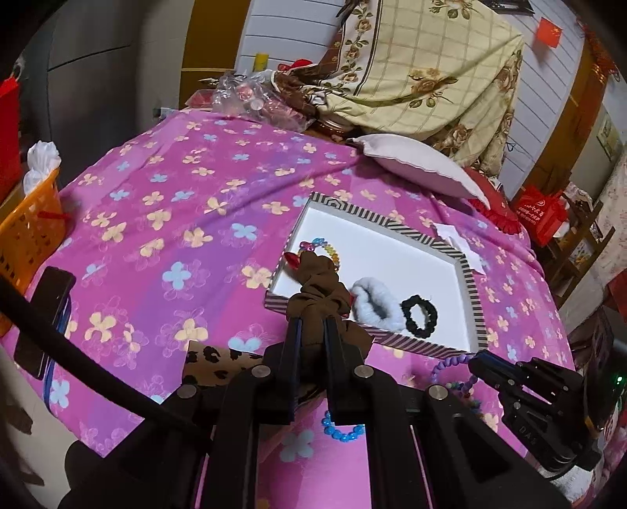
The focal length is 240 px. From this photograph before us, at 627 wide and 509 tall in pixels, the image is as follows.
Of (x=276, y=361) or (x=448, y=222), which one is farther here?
(x=448, y=222)

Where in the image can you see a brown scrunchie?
[318, 290]

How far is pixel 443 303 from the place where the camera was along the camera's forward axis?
36.9cm

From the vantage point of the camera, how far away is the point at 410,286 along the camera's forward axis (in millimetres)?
372

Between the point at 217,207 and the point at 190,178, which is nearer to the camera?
the point at 217,207

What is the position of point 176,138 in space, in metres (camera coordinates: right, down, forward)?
(-0.362, -0.327, 0.496)

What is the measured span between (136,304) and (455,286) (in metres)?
0.517

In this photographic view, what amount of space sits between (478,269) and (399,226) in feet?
0.777

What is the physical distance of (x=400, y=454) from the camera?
0.043 meters

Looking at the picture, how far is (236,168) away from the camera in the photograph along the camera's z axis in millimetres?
477

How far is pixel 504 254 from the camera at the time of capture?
58.5 cm

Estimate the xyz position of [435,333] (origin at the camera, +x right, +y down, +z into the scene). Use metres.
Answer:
(0.184, 0.107, 0.321)

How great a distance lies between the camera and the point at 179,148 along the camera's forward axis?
0.478m

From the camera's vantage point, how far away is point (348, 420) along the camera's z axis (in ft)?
0.219

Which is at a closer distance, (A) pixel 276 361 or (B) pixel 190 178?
(A) pixel 276 361

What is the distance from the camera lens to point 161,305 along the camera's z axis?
9.60 inches

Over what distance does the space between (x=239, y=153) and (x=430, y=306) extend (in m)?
0.526

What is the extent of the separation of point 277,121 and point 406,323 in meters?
0.802
